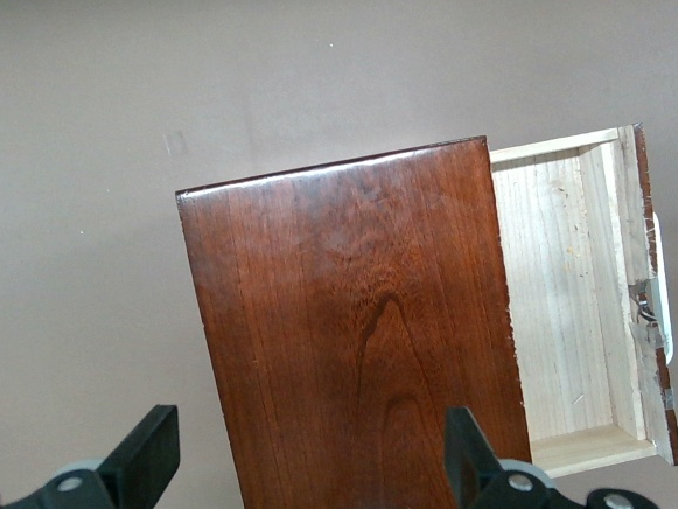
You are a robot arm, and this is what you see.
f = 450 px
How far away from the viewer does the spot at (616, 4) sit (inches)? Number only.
21.7

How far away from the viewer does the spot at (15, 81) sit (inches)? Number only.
21.9

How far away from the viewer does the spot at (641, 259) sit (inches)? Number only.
16.2

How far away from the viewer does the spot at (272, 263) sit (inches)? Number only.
14.7

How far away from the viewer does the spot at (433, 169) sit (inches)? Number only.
14.4

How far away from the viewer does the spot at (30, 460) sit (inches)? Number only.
24.2

